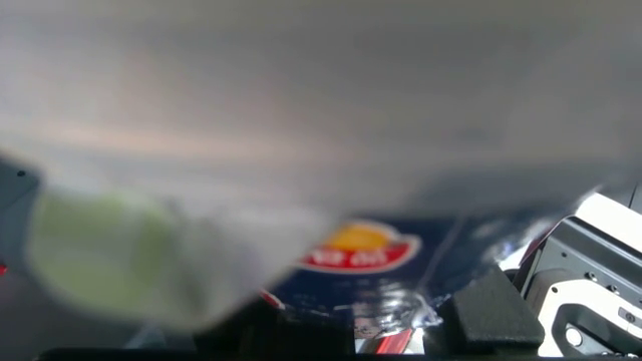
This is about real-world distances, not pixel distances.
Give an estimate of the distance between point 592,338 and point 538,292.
Just about 7.1cm.
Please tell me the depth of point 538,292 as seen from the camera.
That's 38.0cm.
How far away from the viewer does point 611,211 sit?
It's about 41.8cm away.
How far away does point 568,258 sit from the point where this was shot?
Around 41.2cm.
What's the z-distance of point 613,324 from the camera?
I'd estimate 36.3cm.
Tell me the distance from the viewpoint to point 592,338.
36.5cm from the camera.
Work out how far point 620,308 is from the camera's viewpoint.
Somewhere near 37.2cm.
